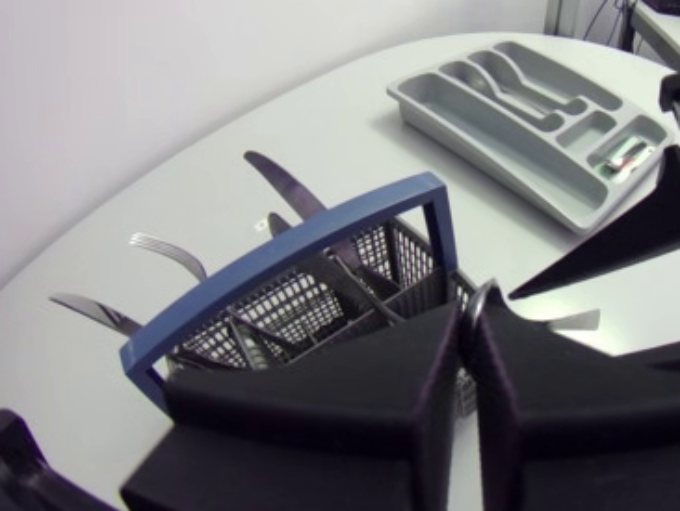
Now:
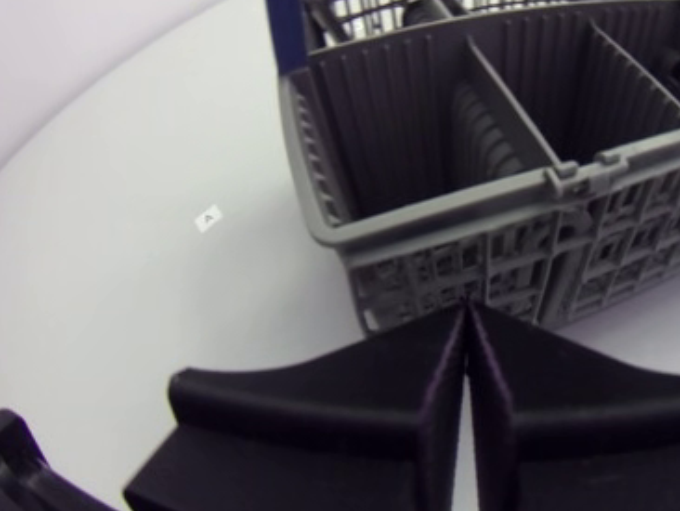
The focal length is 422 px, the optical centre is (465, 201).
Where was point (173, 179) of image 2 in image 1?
hidden
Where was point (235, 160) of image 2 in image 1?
hidden
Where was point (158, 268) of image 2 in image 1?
[139, 412]
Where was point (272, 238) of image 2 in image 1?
hidden
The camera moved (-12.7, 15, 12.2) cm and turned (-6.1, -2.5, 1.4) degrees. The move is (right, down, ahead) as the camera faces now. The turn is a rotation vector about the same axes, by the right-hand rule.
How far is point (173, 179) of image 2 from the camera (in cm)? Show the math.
Match in image 1: hidden, so can't triangulate
Depth ≈ 25.4 cm
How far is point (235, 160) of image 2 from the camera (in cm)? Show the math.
Match in image 1: hidden, so can't triangulate
Depth ≈ 26.3 cm
